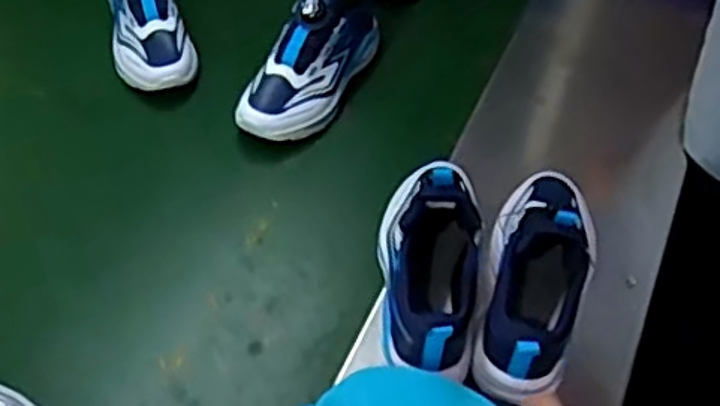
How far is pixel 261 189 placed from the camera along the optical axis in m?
0.911

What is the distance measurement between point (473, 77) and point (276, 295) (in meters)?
0.410

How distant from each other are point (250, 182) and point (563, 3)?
560mm

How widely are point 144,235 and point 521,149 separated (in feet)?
2.060

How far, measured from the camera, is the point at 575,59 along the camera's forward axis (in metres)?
1.234

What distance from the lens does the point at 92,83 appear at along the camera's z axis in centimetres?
100.5

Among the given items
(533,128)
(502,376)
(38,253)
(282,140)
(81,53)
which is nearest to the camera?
(502,376)

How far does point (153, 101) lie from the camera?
3.246 feet

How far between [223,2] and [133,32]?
0.178m

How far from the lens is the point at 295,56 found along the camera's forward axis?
92.8 cm

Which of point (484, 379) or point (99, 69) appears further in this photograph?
point (99, 69)

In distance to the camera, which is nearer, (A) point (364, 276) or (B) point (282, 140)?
(A) point (364, 276)

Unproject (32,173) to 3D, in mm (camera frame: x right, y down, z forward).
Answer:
(-365, -34, 910)

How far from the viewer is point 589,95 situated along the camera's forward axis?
123.4 centimetres

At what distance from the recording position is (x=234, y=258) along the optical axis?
0.852 meters

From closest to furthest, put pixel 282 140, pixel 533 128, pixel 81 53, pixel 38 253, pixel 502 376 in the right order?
pixel 502 376 → pixel 38 253 → pixel 282 140 → pixel 81 53 → pixel 533 128

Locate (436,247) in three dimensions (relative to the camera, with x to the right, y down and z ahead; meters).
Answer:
(0.074, 0.044, 0.830)

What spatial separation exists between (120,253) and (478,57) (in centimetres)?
51.1

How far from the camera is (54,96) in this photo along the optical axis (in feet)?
3.241

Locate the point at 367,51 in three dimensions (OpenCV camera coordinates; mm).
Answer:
(8, -180, 1010)

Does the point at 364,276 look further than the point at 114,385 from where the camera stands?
Yes

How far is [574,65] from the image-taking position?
123.6 cm

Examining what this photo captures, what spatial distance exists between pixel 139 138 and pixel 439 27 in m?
0.408
